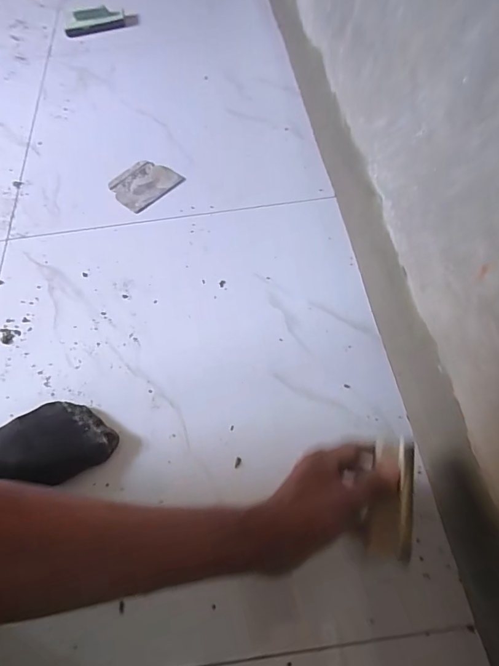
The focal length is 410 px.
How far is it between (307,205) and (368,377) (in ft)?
1.086

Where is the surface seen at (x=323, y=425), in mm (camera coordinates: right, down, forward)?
(91, 112, 508)

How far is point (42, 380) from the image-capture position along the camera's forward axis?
55.6cm

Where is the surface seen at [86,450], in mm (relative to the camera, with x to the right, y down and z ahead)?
(-193, 139, 490)

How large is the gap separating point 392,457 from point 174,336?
13.14 inches

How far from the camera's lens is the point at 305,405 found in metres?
0.524

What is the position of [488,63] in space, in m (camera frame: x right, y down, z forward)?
(0.163, -0.183, 0.282)

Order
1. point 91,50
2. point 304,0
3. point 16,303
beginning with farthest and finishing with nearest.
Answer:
point 91,50, point 304,0, point 16,303

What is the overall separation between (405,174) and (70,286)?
49.6cm

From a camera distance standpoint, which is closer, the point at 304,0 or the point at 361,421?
the point at 361,421

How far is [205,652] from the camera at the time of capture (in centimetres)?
39.8

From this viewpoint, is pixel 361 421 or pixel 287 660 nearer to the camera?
pixel 287 660

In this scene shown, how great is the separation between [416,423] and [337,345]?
140 mm

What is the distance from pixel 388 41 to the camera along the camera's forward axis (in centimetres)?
44.1

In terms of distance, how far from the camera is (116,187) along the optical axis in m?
0.747

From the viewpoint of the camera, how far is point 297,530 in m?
0.341

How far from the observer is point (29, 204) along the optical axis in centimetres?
73.5

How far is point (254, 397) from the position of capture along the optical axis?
534 millimetres

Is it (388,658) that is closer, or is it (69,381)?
(388,658)

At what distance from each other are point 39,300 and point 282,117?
597 mm

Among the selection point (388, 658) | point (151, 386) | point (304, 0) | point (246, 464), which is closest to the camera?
point (388, 658)

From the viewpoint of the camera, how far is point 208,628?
1.332ft

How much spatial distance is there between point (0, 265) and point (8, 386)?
229 mm
